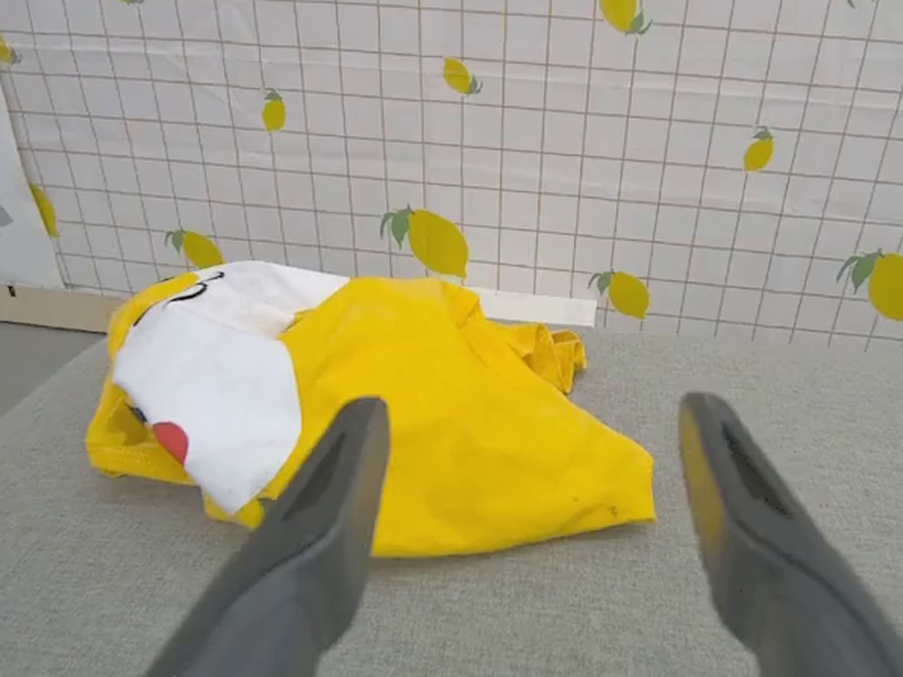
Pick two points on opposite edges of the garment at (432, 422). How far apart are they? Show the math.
True size ≈ 22.9 cm
Edges: (110, 358), (651, 466)
Size in pixels = sqrt((651 - 110)^2 + (466 - 358)^2) = 552 px
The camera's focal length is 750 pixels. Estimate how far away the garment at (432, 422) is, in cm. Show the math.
Distance from the camera = focal length * true size / size in pixels = 750 * 22.9 / 552 = 31.1 cm
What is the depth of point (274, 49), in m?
0.881
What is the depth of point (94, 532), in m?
0.310
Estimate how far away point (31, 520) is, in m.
0.319
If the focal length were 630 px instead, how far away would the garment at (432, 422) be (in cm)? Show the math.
Distance from the camera = focal length * true size / size in pixels = 630 * 22.9 / 552 = 26.1 cm
